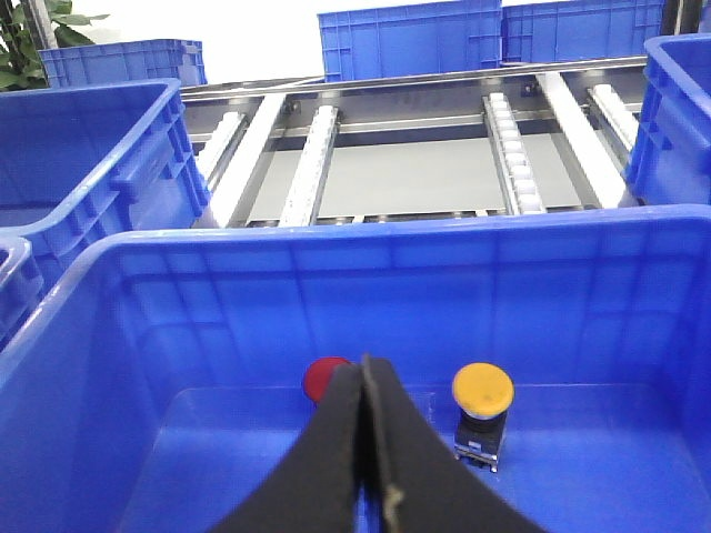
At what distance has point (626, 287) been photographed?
14.91 inches

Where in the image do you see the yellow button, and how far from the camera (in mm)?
[483,386], 359 mm

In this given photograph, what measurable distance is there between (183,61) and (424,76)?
109.7cm

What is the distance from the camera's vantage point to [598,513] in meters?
0.365

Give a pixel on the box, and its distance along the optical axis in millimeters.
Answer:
(223, 301), 416 millimeters

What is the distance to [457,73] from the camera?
101.5 cm

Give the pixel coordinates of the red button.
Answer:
(323, 379)

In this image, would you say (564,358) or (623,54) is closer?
(564,358)

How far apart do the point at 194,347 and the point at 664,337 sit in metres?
0.360

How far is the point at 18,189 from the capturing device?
0.773m

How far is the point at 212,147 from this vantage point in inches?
36.21

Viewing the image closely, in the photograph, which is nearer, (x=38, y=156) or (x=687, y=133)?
(x=687, y=133)

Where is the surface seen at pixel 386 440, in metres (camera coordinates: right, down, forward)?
(0.005, 0.028, 0.082)

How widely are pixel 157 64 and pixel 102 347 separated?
1.520 metres

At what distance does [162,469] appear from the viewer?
42.4cm

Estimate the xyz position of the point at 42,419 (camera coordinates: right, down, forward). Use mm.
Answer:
(-178, 95, 318)

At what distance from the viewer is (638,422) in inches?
16.22

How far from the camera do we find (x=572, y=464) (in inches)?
15.48

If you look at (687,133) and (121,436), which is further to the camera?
(687,133)

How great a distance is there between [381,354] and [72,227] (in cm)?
27.2
